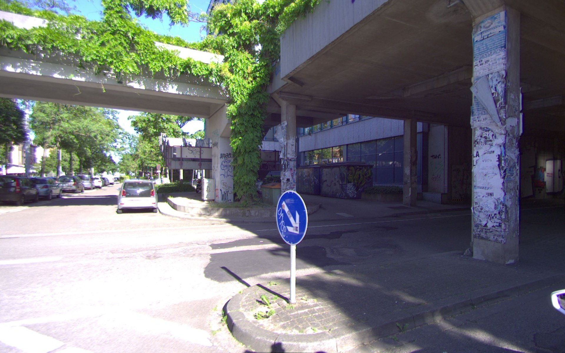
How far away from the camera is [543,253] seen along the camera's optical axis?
19.1 feet

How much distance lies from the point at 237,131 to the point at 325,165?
363 inches

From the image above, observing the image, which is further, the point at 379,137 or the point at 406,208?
the point at 379,137

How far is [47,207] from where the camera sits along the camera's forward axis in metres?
13.8

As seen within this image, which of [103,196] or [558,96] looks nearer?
[558,96]

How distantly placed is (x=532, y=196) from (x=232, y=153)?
2269 centimetres

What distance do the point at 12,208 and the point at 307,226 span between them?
13.7 meters

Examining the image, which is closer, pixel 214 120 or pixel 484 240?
pixel 484 240

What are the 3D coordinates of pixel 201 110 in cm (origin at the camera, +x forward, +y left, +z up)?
(1556, 446, 351)

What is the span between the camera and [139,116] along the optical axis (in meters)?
27.2

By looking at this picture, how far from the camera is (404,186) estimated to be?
15.9 m

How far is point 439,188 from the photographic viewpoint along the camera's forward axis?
17.7 meters

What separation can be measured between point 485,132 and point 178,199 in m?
13.3

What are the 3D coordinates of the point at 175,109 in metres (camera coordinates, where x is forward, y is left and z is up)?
(14.96, 5.66, 3.42)

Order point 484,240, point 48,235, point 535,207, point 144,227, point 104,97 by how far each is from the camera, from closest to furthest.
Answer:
point 484,240
point 48,235
point 144,227
point 104,97
point 535,207

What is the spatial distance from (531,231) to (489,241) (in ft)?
16.1

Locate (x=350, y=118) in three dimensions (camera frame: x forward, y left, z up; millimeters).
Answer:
(25042, -5730, 5013)

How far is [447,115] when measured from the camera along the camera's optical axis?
16.9 metres

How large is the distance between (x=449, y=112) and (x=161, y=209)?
16160 millimetres

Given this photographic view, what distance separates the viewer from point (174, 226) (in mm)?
9184

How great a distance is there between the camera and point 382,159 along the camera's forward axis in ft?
69.8

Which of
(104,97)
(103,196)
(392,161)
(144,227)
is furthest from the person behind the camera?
(103,196)

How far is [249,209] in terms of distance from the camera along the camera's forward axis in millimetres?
11511
